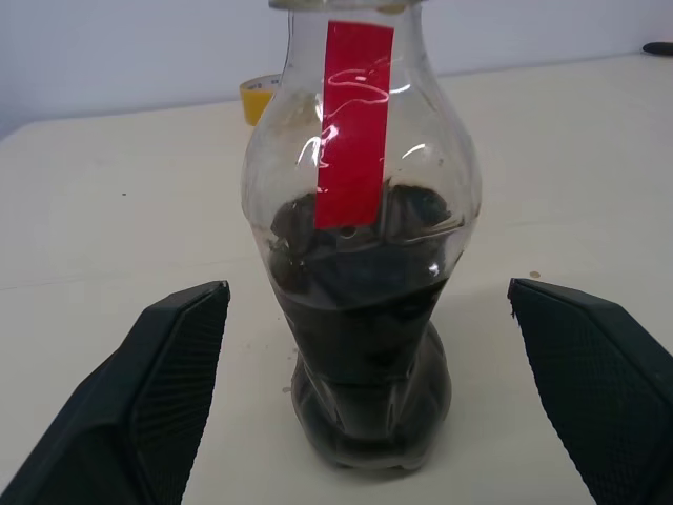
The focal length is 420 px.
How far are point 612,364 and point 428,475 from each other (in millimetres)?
97

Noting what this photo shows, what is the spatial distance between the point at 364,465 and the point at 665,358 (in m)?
0.100

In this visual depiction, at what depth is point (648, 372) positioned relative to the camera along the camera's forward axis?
62 mm

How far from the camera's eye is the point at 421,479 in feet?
0.466

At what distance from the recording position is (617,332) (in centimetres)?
6.9

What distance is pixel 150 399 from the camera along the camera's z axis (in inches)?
2.45

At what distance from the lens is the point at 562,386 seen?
0.261 feet

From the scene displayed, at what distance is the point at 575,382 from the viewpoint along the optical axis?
75mm

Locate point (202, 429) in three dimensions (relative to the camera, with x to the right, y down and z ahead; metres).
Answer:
(-0.026, 0.035, 0.081)

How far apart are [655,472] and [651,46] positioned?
2.408 ft

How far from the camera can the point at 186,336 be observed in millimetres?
74

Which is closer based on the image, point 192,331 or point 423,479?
point 192,331

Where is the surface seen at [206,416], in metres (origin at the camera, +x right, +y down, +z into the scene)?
(-0.026, 0.032, 0.083)

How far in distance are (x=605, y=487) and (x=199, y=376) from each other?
0.074m

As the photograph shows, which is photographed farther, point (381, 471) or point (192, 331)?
point (381, 471)

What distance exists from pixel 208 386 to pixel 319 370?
0.034 meters

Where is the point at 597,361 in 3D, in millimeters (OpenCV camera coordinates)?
(45, 18, 70)

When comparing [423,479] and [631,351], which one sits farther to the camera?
[423,479]

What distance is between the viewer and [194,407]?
7.7cm

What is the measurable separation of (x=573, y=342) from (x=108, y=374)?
8.0 centimetres

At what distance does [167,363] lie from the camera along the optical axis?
6.6cm
